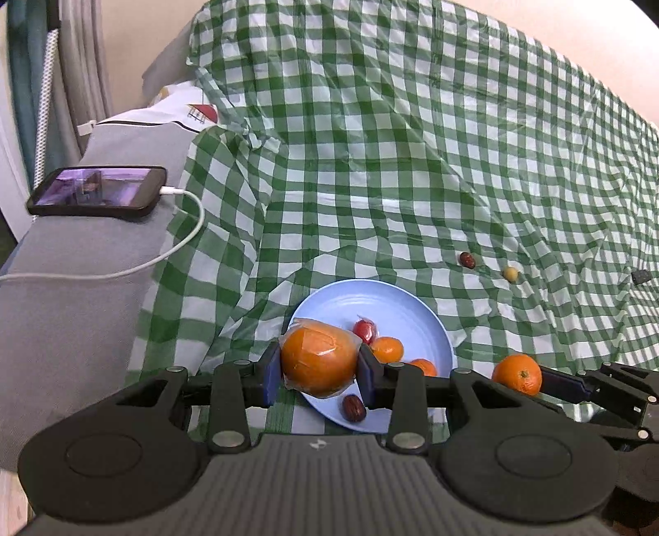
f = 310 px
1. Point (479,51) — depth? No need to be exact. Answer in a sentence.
Measured from the camera, point (479,51) is 0.48 m away.
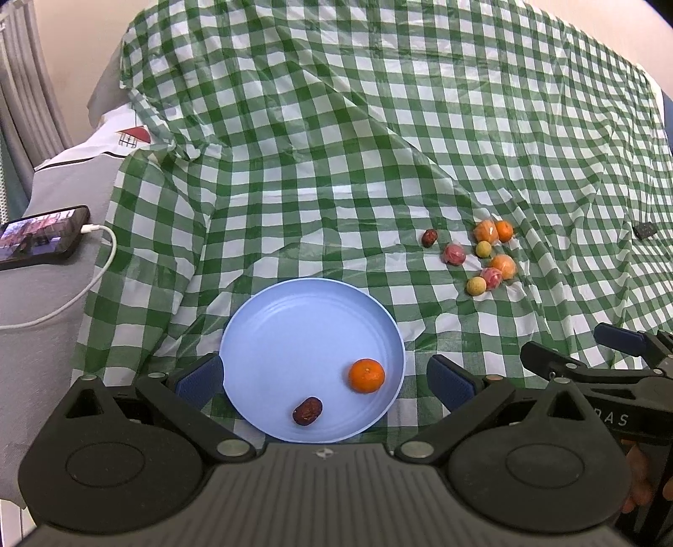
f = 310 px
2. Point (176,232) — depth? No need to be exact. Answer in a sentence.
Measured from the camera, point (176,232) is 0.40 m away.
